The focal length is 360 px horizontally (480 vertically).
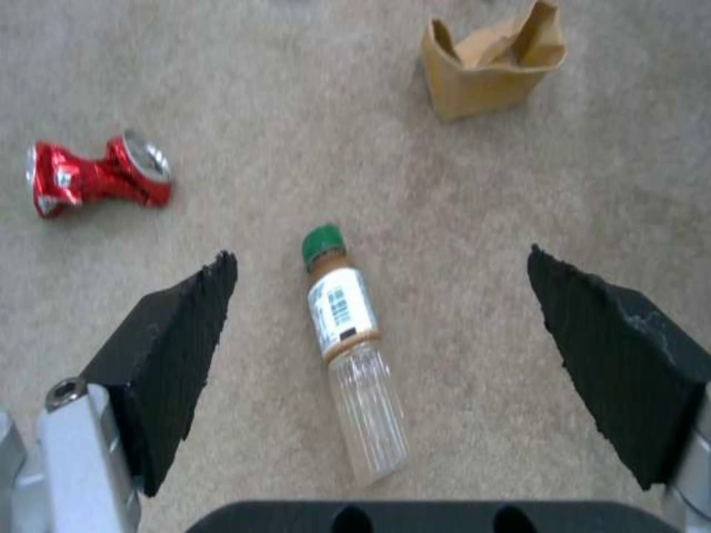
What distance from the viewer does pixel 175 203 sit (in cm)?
37.6

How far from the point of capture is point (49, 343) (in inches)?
12.44

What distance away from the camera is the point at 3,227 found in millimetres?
346

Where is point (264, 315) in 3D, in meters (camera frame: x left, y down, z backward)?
(0.089, 0.035, -0.346)

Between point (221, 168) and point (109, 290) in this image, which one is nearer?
point (109, 290)

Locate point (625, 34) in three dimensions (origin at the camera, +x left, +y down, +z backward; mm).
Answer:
(-416, -269, -557)

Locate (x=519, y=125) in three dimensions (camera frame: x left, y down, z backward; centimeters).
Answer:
(-21.1, -13.7, -46.7)

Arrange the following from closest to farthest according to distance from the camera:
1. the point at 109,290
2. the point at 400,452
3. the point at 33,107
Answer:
the point at 400,452
the point at 109,290
the point at 33,107

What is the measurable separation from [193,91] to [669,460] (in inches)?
18.74

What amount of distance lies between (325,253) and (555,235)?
0.273 m

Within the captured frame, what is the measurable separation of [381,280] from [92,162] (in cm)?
29.1

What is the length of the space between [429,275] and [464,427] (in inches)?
4.60

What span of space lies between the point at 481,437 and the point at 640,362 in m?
0.275

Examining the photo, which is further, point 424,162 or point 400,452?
point 424,162

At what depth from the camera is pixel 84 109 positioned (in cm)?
40.3

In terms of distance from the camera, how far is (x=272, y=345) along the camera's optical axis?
0.337 meters

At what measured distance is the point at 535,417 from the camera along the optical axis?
341 millimetres

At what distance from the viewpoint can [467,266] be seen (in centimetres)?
38.9

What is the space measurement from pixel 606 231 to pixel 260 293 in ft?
1.307

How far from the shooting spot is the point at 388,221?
1.302ft

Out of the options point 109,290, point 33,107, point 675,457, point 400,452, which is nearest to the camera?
point 675,457

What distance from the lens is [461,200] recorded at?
416 mm
